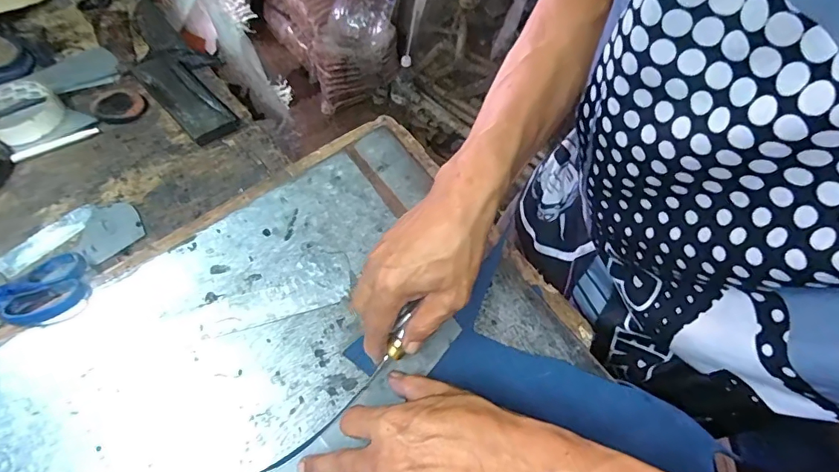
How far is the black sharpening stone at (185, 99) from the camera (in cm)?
55.8
